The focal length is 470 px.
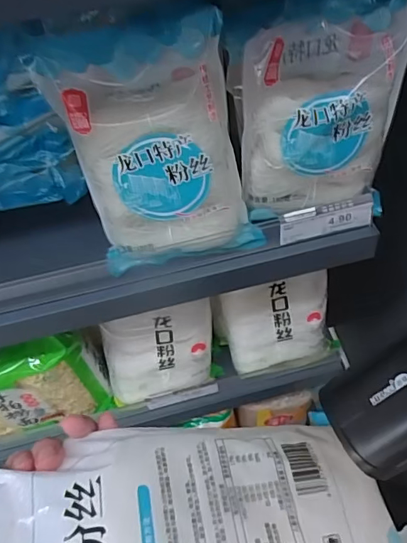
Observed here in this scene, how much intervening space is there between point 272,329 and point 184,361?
131 millimetres

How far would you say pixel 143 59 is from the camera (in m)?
0.370

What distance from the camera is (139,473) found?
254 mm

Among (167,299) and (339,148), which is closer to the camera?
(339,148)

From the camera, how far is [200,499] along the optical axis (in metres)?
0.256

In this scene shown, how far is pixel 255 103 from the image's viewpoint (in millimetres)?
397

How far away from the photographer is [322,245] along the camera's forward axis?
0.479 metres

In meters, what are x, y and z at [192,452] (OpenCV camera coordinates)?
(-0.006, 0.104, 0.273)

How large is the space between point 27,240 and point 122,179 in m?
0.189

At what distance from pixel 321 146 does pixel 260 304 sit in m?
0.271

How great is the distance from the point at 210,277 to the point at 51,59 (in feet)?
0.792

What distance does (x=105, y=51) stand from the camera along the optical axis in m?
0.360

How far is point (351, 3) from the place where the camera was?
0.375 meters

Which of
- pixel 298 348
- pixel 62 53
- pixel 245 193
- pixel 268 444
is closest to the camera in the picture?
pixel 268 444

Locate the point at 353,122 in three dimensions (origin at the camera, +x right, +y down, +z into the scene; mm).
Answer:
(136, -135, 410)

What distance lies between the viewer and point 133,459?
0.258 metres

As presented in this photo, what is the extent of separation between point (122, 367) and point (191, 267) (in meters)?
0.252

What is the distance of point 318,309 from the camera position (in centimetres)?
65.4

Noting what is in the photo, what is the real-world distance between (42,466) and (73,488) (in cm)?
2.9

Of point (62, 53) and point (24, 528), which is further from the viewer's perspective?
point (62, 53)

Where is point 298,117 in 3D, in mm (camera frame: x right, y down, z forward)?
(81, -133, 392)

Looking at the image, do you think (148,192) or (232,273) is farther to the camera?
(232,273)

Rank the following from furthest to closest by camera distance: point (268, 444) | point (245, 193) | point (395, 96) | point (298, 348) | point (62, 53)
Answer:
point (298, 348)
point (245, 193)
point (395, 96)
point (62, 53)
point (268, 444)
